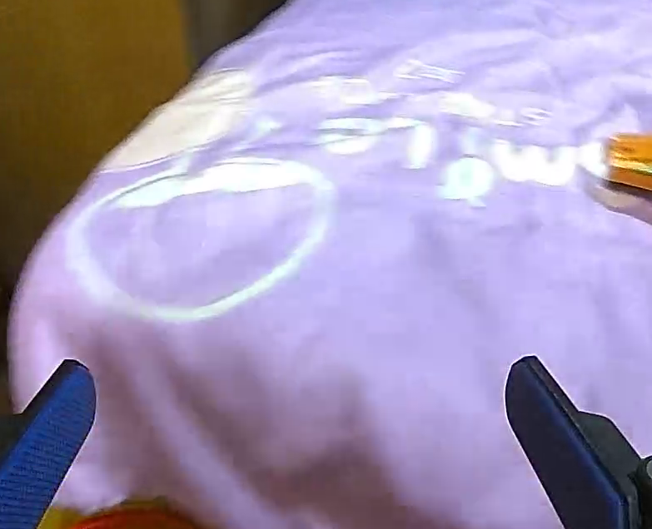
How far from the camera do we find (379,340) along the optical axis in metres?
0.24

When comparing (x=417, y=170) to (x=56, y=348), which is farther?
(x=417, y=170)

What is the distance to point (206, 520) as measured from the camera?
0.28m

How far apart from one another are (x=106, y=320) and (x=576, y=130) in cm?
35.2

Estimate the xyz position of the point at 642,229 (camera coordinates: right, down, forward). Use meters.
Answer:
(0.202, -0.018, 0.282)

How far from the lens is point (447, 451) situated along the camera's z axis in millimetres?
209

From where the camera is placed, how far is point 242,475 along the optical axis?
24.9cm

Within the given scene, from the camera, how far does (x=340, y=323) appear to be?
248 mm

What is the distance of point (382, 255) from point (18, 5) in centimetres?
46.7

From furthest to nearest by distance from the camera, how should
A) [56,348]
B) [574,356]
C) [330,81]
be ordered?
1. [330,81]
2. [56,348]
3. [574,356]

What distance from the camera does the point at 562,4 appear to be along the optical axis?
1.898ft

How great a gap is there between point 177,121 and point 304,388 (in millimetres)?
245

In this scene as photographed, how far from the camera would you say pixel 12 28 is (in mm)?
440

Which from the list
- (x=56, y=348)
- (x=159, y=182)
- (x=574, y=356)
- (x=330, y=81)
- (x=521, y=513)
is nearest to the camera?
(x=521, y=513)

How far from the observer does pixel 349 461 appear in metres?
0.22

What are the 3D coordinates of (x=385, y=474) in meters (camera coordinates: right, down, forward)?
(0.027, 0.093, 0.212)

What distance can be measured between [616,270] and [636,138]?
0.13 m

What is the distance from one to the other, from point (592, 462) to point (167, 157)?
32.3 centimetres

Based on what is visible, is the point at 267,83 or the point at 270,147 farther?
the point at 267,83

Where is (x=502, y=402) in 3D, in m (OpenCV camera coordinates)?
(0.080, 0.063, 0.218)

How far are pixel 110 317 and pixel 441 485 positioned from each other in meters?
0.18

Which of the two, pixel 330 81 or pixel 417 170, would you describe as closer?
pixel 417 170

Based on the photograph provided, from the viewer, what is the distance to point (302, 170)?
322 mm
